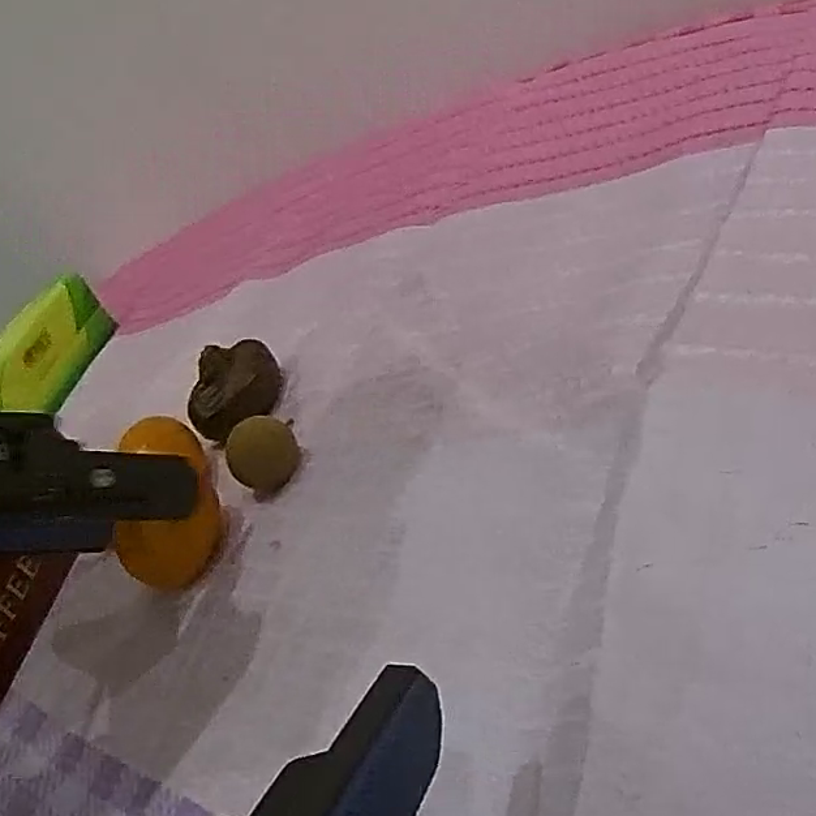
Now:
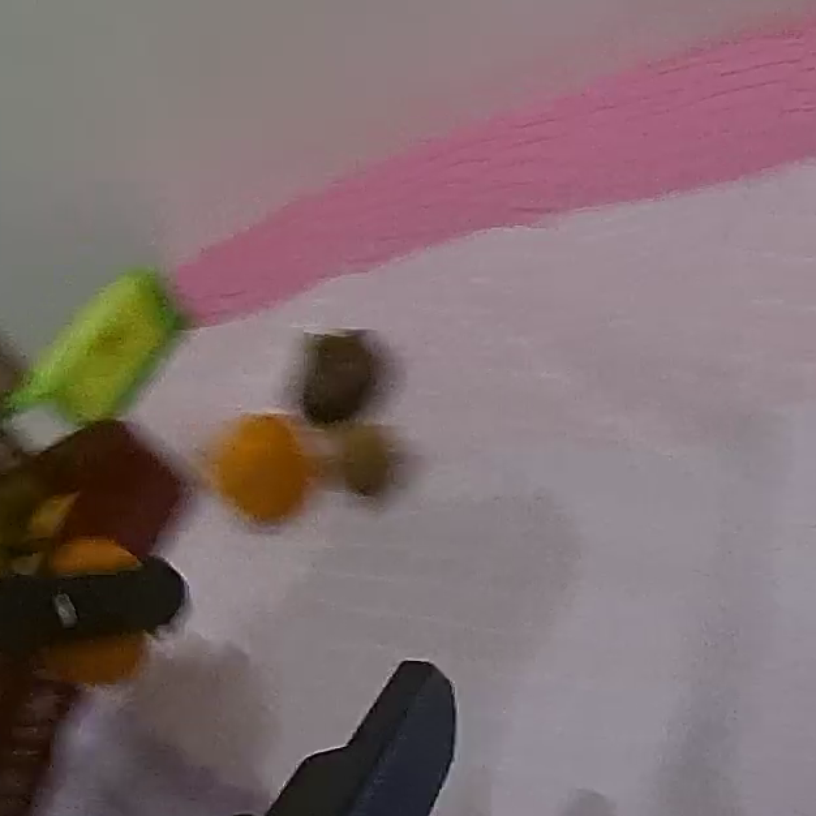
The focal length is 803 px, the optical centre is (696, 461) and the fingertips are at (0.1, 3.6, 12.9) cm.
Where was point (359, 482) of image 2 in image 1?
[262, 483]
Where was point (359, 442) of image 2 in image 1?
[259, 443]
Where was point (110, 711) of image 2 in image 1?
[31, 713]
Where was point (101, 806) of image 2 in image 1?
[25, 808]
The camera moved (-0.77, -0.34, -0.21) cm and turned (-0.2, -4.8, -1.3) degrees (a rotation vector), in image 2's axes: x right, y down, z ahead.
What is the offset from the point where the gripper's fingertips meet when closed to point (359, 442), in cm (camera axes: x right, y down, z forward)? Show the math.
Match in image 1: (259, 443)
Lens distortion: too large to triangulate
Estimated depth ≈ 23.3 cm
Right of the camera ≈ -10.4 cm
Down from the camera ≈ -0.6 cm
Offset = (right, down, depth) - fingertips = (-10.4, -0.6, 23.3) - (0.1, 3.6, 12.9) = (-10.5, -4.2, 10.4) cm
Would closing now pinch that exact spot? no
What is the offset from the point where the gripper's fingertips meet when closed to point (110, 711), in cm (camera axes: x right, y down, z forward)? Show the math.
Match in image 1: (31, 713)
Lens distortion: too large to triangulate
Estimated depth ≈ 20.6 cm
Right of the camera ≈ -19.6 cm
Down from the camera ≈ 8.3 cm
Offset = (right, down, depth) - fingertips = (-19.6, 8.3, 20.6) - (0.1, 3.6, 12.9) = (-19.7, 4.7, 7.7) cm
Would closing now pinch that exact spot? no
